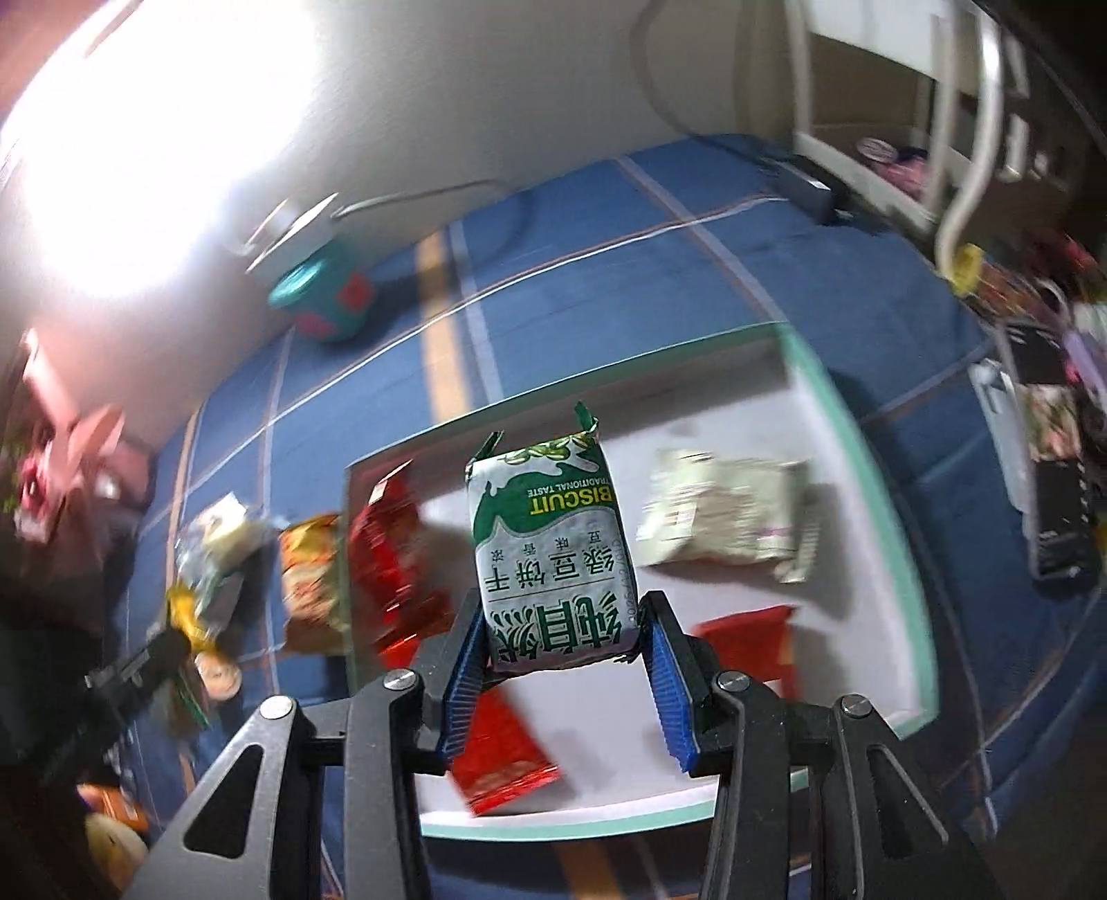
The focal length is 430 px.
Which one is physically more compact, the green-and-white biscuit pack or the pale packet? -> The green-and-white biscuit pack
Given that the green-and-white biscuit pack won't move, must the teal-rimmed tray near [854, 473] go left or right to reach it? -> Left
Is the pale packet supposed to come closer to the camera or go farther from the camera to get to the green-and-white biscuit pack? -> Closer
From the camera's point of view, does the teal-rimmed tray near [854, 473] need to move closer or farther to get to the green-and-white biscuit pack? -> Closer
